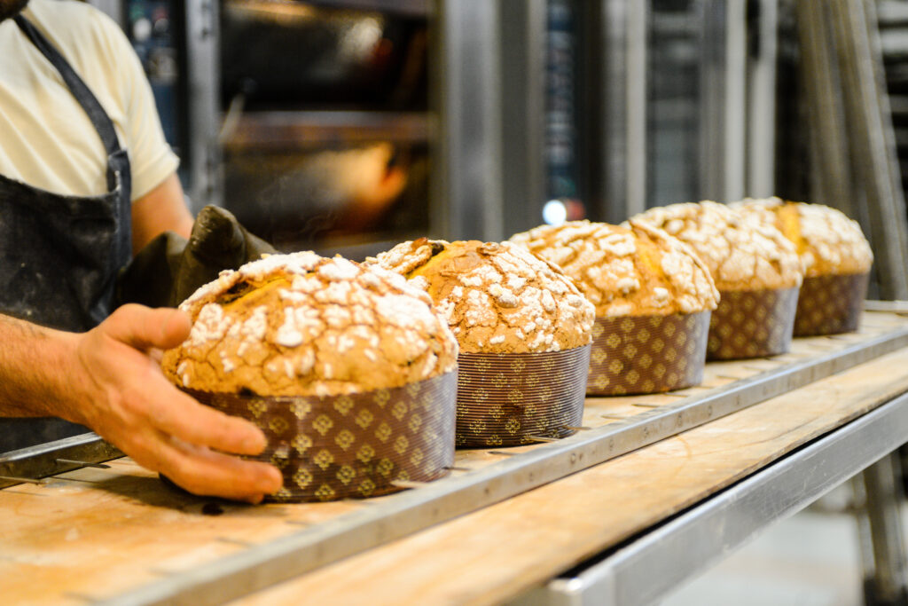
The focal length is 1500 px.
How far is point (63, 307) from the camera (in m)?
1.611
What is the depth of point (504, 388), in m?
1.273
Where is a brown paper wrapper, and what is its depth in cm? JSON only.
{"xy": [352, 438], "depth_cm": 110.0}
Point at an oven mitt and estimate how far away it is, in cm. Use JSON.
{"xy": [188, 260], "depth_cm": 130.6}
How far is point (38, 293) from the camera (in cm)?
158.4
